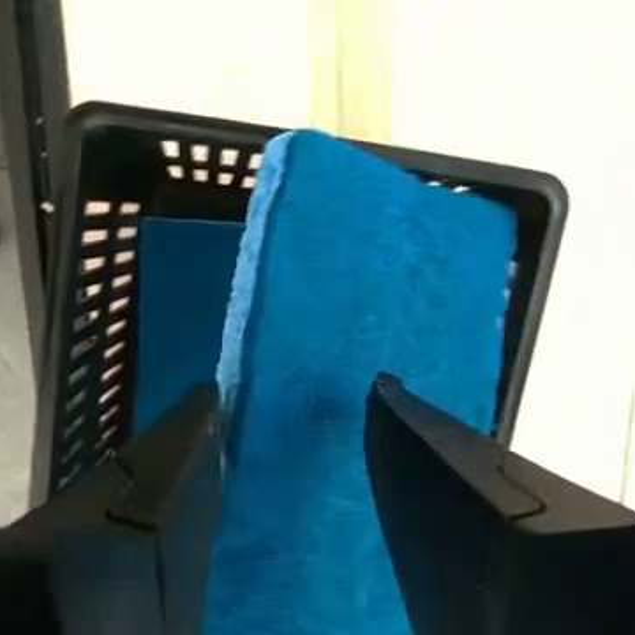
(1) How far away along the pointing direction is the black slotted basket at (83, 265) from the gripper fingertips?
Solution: Ignoring sideways offset, the black slotted basket at (83, 265) is ahead of the fingertips along the gripper's pointing direction by 36 millimeters.
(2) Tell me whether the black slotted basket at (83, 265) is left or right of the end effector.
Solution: With respect to the fingers, the black slotted basket at (83, 265) is located on the left.
